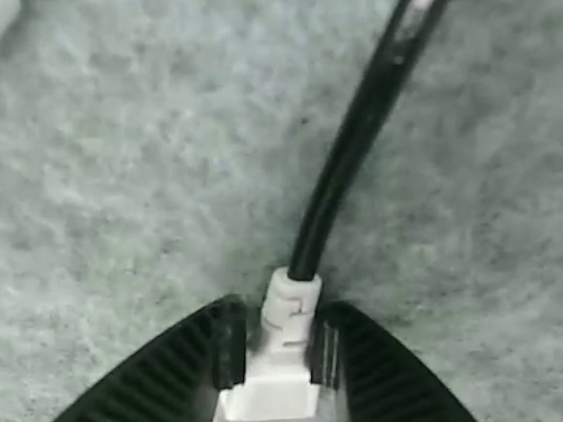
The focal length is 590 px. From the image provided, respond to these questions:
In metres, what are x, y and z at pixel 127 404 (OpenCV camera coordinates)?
(-0.024, 0.031, 0.094)

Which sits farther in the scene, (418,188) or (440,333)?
(440,333)

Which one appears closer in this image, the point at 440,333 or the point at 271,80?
the point at 271,80

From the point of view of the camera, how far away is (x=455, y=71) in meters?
0.092

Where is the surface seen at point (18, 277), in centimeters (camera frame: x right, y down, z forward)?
(-5.6, 1.4, 12.6)

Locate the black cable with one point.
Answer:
(380,115)

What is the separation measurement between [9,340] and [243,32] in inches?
3.70

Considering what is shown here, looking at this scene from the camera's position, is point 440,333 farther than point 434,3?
Yes

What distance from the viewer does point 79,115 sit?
0.101 metres

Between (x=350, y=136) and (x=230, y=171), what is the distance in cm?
2.3

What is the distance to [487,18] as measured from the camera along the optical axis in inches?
3.43

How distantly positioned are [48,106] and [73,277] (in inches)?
1.57

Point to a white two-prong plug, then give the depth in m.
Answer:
(269, 401), 0.128 m

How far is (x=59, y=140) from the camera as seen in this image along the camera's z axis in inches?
4.12

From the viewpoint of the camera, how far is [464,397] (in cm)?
13.7

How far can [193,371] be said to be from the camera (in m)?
0.102

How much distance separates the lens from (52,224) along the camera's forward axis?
116 mm

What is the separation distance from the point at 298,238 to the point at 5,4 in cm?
6.1

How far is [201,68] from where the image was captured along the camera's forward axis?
9.5 cm
